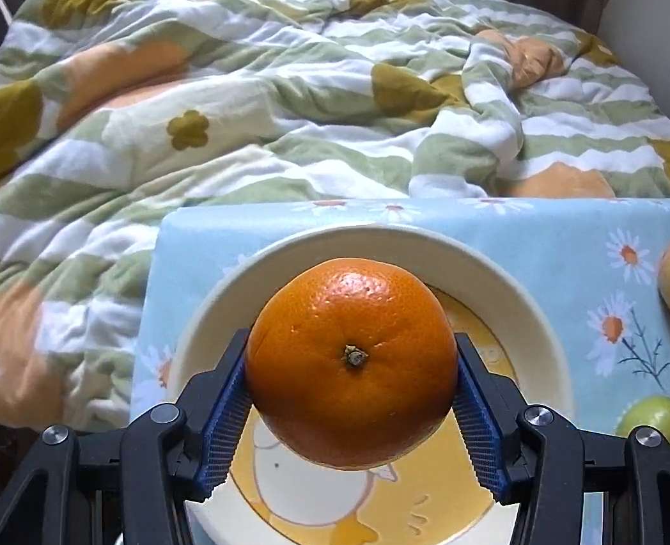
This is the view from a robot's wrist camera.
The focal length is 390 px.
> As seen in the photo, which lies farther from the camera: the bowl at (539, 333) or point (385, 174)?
point (385, 174)
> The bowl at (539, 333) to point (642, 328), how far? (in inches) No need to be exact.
5
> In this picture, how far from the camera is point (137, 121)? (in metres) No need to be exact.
0.51
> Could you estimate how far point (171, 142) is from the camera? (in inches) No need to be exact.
21
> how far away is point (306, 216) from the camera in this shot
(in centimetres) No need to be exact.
27
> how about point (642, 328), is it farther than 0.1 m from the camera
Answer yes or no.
yes
